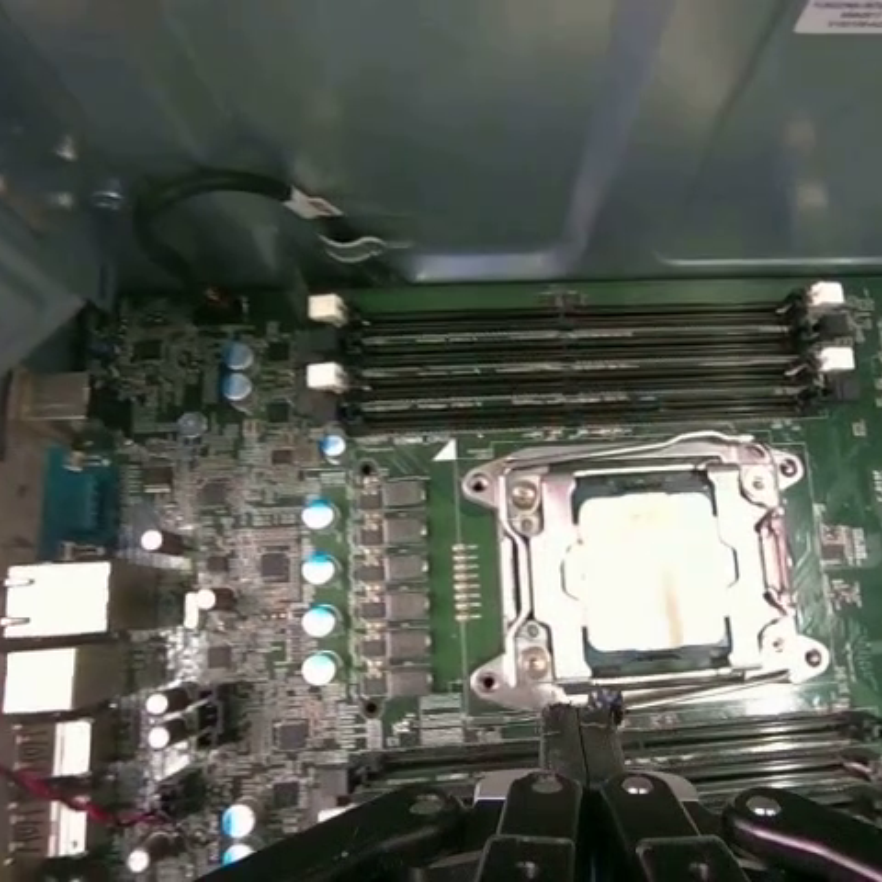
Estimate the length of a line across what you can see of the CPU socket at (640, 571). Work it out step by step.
Actual size ≈ 8.4 cm
Edges: (502, 585), (787, 558)
Apparent size = √((787 − 502)² + (585 − 558)²) = 286 px
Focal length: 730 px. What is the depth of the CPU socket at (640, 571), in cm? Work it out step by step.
Depth = focal length × actual size ÷ apparent size = 730 × 8.4 ÷ 286 = 21.4 cm
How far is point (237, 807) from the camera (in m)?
0.18
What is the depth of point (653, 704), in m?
0.20
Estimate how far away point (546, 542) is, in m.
0.21
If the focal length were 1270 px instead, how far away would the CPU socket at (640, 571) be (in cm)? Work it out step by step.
Depth = focal length × actual size ÷ apparent size = 1270 × 8.4 ÷ 286 = 37.3 cm
